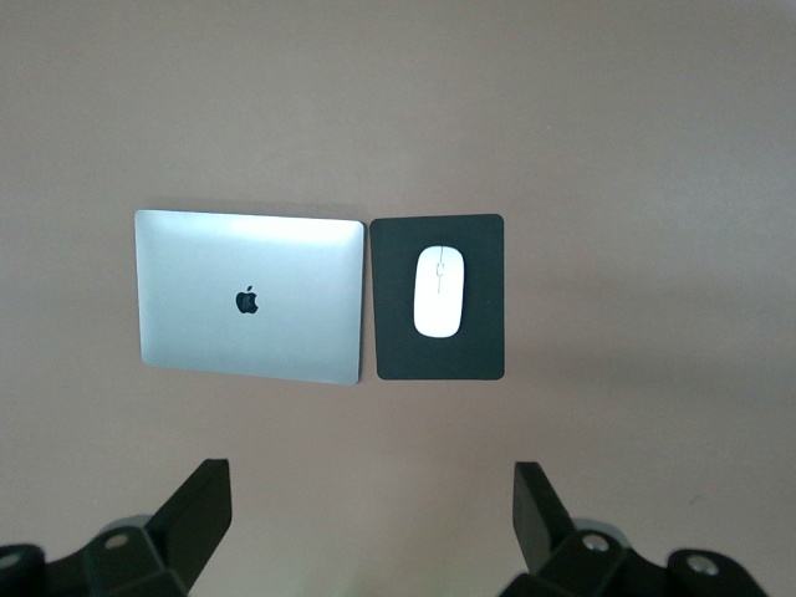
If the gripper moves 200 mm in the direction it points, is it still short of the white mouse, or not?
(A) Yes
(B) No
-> (A)
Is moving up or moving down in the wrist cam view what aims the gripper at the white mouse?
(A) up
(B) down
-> (A)
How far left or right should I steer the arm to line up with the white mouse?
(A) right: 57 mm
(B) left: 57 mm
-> (A)
